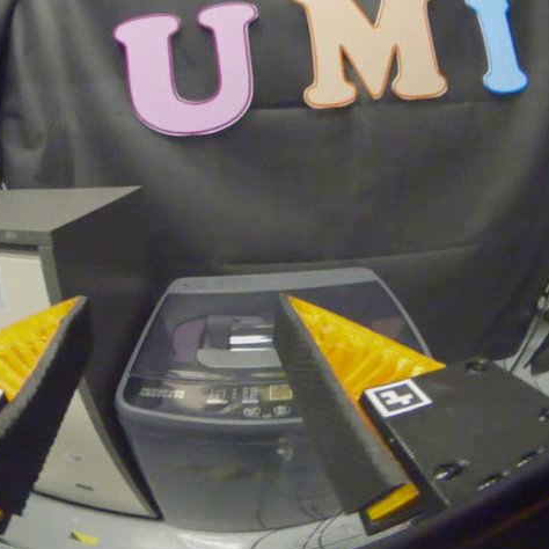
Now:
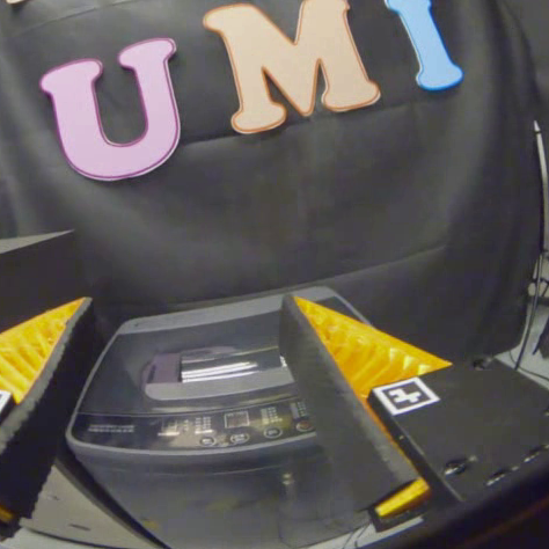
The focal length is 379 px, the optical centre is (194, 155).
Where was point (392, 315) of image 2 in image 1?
[415, 305]
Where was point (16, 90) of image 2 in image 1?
[88, 37]
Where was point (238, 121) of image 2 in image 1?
[310, 94]
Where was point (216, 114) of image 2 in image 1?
[289, 84]
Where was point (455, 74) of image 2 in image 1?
[520, 81]
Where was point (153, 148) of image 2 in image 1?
[223, 110]
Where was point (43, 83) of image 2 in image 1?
[117, 33]
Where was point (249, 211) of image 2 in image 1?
[306, 183]
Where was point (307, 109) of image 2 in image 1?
[377, 92]
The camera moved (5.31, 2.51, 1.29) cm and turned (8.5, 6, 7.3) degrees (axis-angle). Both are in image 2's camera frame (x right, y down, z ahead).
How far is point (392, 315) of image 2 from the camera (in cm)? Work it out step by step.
Same point in image 1: (415, 305)
Lens distortion: too large to triangulate
Estimated depth ≈ 67.1 cm
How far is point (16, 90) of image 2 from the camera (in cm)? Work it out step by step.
Same point in image 1: (88, 37)
Lens distortion: too large to triangulate
Estimated depth ≈ 78.0 cm
